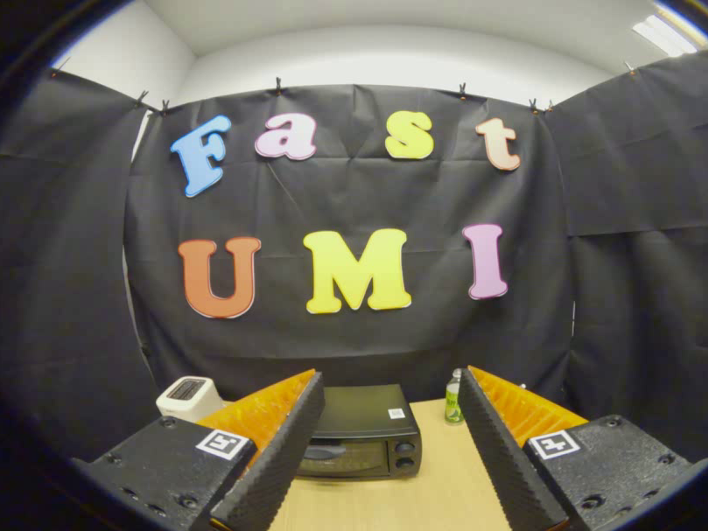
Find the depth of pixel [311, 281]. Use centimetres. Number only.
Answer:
89.6
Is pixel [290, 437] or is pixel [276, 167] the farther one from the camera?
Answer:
pixel [276, 167]
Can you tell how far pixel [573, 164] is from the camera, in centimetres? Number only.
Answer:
83.2
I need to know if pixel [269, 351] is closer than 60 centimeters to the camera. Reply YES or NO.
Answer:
NO
